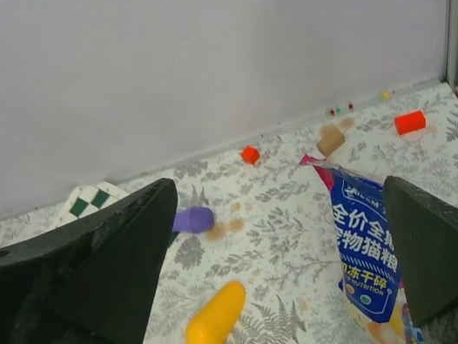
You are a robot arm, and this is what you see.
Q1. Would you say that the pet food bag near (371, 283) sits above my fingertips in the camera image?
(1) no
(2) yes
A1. 1

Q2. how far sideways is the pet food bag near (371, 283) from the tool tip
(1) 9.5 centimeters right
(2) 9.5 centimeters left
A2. 1

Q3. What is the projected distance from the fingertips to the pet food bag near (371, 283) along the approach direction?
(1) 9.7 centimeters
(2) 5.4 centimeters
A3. 2

